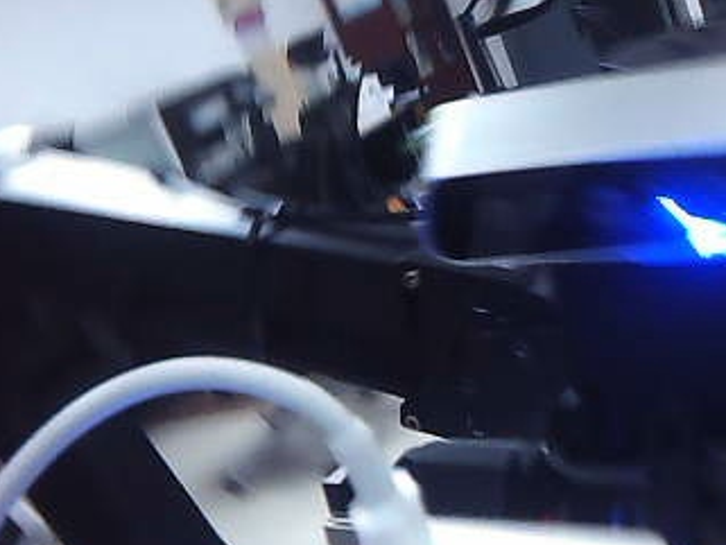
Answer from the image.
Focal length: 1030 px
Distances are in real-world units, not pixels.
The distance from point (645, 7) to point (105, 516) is 594.1 centimeters.
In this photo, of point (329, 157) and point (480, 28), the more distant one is point (329, 157).
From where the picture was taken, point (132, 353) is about 39.2 centimeters away.
